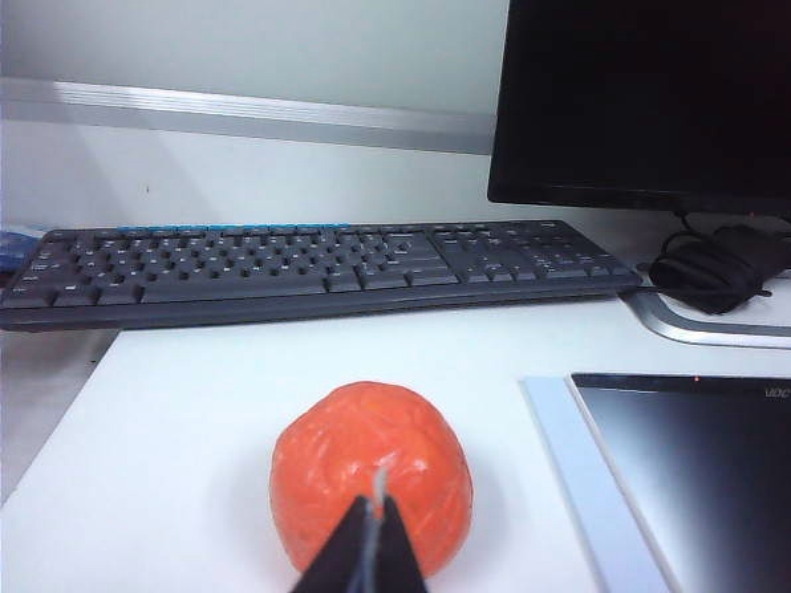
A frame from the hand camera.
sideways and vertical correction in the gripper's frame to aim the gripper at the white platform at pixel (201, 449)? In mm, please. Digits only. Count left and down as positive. [+103, +131]
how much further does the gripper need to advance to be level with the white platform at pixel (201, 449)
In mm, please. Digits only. 145
